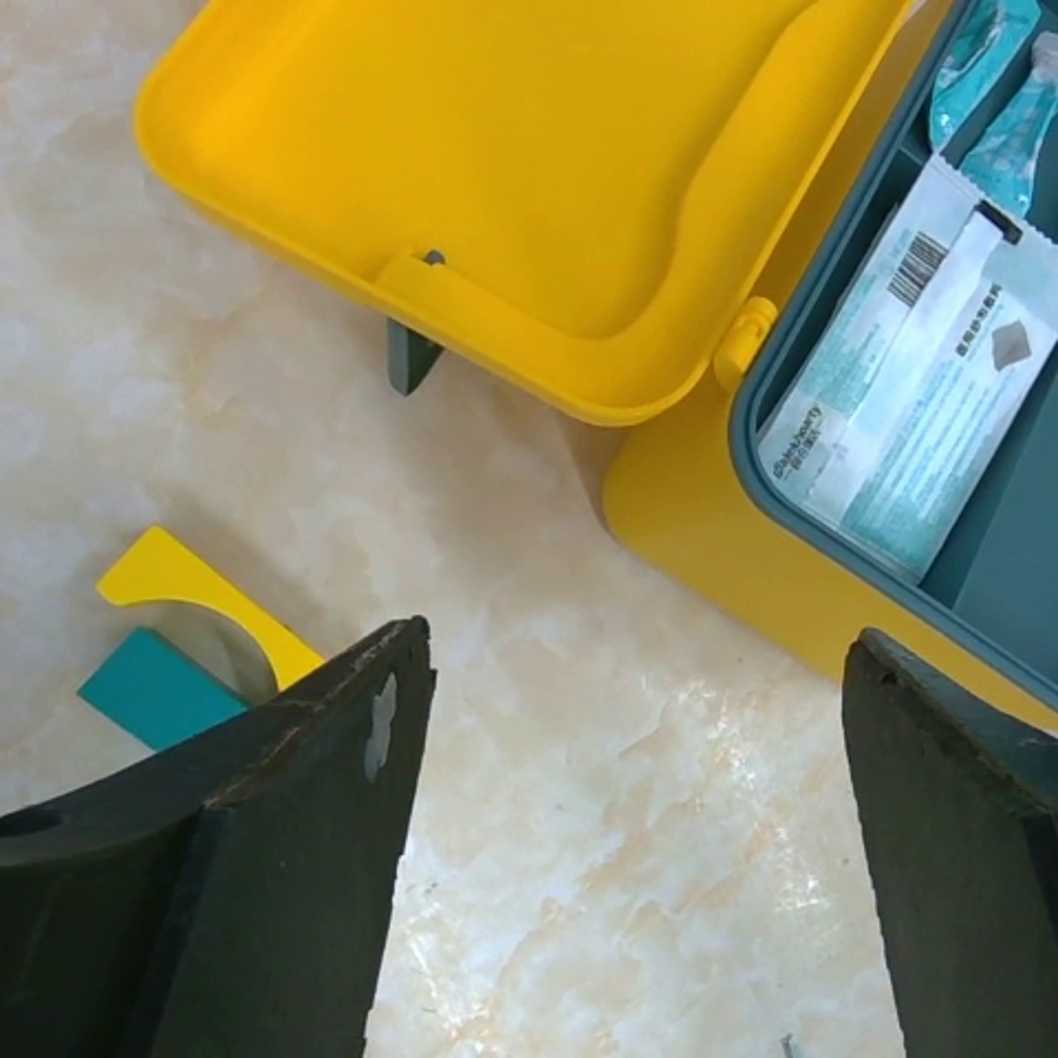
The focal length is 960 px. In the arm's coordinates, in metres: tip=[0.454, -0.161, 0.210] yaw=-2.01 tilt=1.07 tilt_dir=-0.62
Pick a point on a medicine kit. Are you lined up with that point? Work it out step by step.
Medicine kit: at (596, 186)
Where the gripper would land if lowered vertically: (459, 676)
Gap right in the picture ≈ 0.022 m
Gap up in the picture ≈ 0.136 m
Picture right, in the arm's axes = (cos(yaw), sin(yaw)) = (cos(-2.01), sin(-2.01)) = (-0.425, -0.905)
Picture up, in the arm's axes = (-sin(yaw), cos(yaw)) = (0.905, -0.425)
Move = gap right × picture right + gap up × picture up = 0.022 × (-0.425, -0.905) + 0.136 × (0.905, -0.425) = (0.114, -0.078) m
Target = tip + move = (0.454, -0.161) + (0.114, -0.078) = (0.568, -0.239) m
Length of the move = √(0.114² + (-0.078)²) = 0.138 m
Lined up (within 0.02 m)? 0.138 ≥ 0.02, so no
